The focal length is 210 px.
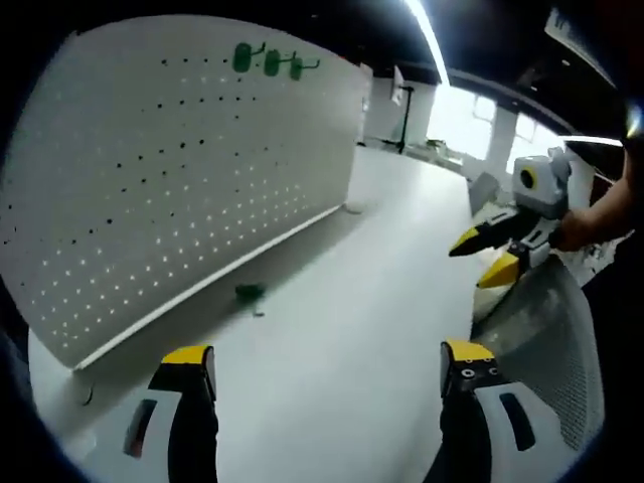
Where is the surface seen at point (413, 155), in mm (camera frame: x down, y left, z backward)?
(-1324, -1283, -2749)

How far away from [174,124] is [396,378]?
0.375 m

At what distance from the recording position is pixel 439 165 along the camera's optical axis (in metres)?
2.713

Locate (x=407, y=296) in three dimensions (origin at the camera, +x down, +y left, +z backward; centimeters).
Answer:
(8.0, -13.1, -31.9)

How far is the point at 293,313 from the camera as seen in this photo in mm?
272

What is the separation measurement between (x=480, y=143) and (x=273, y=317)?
5.599 metres

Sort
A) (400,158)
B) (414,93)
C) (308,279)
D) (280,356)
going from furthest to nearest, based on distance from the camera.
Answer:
(414,93) → (400,158) → (308,279) → (280,356)

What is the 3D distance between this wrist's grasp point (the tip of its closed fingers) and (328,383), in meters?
0.121

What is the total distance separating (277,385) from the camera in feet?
0.613

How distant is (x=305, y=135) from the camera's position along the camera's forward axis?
338mm

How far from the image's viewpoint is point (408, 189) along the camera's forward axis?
0.806 meters

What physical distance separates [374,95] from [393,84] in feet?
11.849

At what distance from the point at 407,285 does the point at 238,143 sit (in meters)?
0.337

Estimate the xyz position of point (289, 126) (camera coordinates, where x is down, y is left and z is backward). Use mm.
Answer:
(-190, 57, -299)

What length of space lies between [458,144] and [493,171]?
1.102m

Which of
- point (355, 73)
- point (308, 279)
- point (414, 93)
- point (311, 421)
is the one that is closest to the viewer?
point (311, 421)

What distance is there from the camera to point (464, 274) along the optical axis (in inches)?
14.99

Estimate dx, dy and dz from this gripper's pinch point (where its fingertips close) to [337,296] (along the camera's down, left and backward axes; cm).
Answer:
(2.3, -2.0, -18.3)

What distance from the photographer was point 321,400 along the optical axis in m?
0.179

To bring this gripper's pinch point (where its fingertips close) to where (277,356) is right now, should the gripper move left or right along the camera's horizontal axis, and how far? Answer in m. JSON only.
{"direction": "left", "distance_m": 0.052}

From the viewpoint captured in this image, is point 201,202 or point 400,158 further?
point 400,158

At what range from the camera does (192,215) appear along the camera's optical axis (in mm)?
230

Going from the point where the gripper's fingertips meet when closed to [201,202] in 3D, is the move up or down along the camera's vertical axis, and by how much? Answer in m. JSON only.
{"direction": "up", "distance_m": 0.105}

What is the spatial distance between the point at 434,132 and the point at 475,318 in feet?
17.308

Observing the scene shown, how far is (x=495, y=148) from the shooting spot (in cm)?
345.7

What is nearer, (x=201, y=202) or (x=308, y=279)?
(x=201, y=202)

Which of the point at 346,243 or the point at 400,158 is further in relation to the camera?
the point at 400,158
